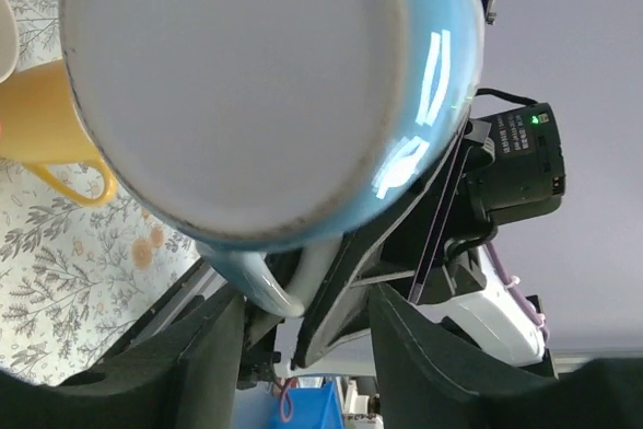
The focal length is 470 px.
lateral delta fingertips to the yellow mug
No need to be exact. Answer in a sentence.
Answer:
Measured sideways from the fingers, the position of the yellow mug is 21 centimetres left.
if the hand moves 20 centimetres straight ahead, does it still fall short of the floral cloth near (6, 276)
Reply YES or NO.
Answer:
NO
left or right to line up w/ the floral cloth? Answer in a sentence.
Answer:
To grasp the floral cloth, the jaws have to slide left.
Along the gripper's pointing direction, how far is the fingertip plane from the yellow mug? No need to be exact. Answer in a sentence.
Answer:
Along the gripper's pointing direction, the yellow mug lies ahead of the fingertips by 20 centimetres.
